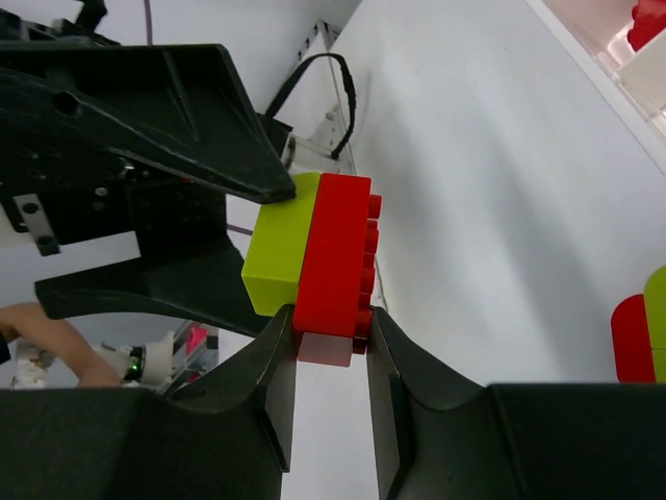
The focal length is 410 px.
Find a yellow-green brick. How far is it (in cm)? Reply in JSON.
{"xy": [276, 252], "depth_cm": 13.5}
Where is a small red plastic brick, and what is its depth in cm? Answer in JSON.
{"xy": [635, 365], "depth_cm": 23.1}
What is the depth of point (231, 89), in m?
0.17
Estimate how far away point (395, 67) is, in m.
0.53
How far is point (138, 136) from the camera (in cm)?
14.0
